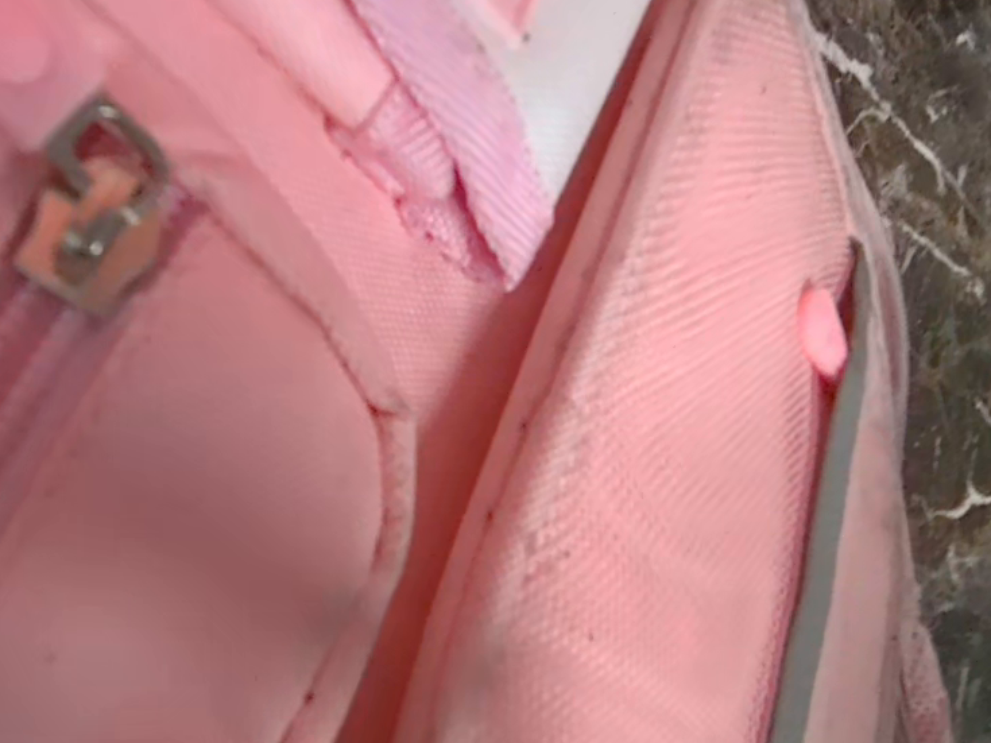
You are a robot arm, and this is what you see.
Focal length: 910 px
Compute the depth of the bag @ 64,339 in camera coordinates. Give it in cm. 7.6
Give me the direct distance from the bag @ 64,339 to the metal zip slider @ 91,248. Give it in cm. 0.8
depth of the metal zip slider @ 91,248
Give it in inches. 3.1
